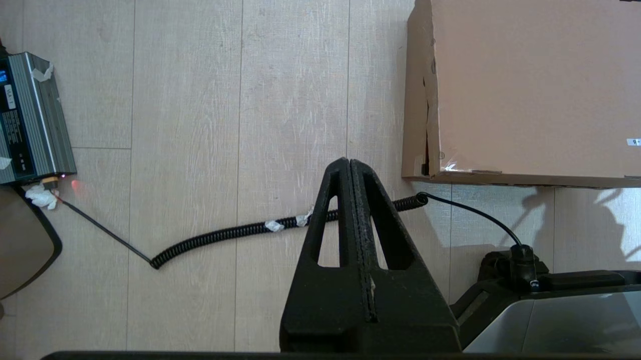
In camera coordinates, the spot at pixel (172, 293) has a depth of 61 centimeters.
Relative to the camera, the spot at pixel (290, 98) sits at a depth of 62 centimeters.
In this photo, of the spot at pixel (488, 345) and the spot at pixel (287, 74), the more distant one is the spot at pixel (287, 74).
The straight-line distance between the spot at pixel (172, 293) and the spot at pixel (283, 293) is 21 centimeters.
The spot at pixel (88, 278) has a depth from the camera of 61 centimeters.
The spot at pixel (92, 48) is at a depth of 61 centimeters.
